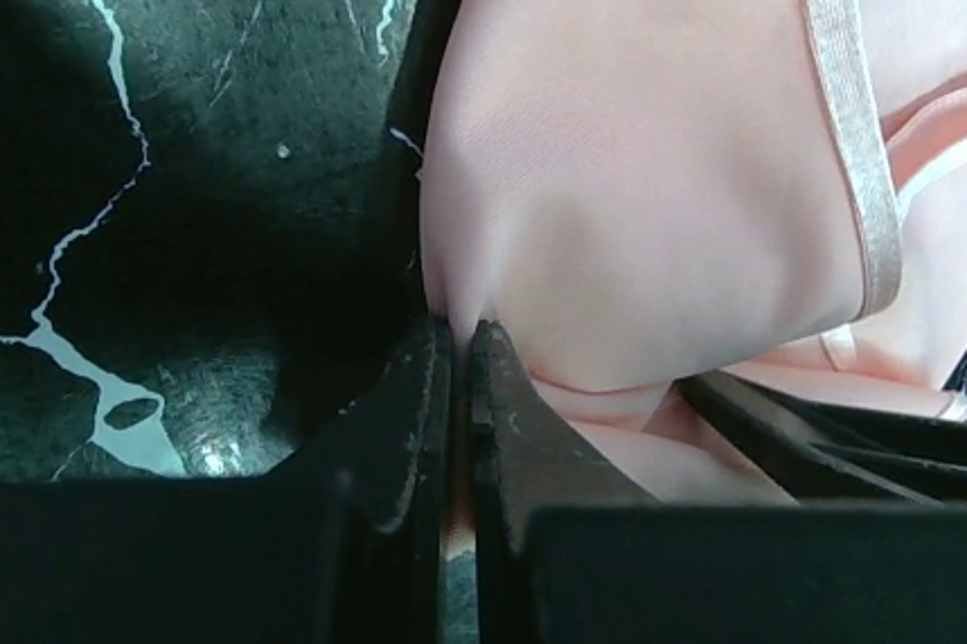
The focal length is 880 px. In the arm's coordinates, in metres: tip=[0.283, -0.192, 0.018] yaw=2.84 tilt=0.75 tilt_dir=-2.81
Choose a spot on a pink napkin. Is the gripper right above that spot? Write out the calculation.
Pink napkin: at (823, 3)
Going straight down, the gripper lands at: (467, 338)
Offset right in the picture ≈ 0.081 m
Offset up in the picture ≈ 0.048 m
Picture right, in the arm's axes = (cos(yaw), sin(yaw)) = (cos(2.84), sin(2.84)) = (-0.955, 0.297)
Picture up, in the arm's axes = (-sin(yaw), cos(yaw)) = (-0.297, -0.955)
Move = offset right × picture right + offset up × picture up = 0.081 × (-0.955, 0.297) + 0.048 × (-0.297, -0.955) = (-0.092, -0.022) m
Target = tip + move = (0.283, -0.192) + (-0.092, -0.022) = (0.191, -0.214) m
Length of the move = √((-0.092)² + (-0.022)²) = 0.095 m
Lined up (within 0.02 m)? 0.095 ≥ 0.02, so no
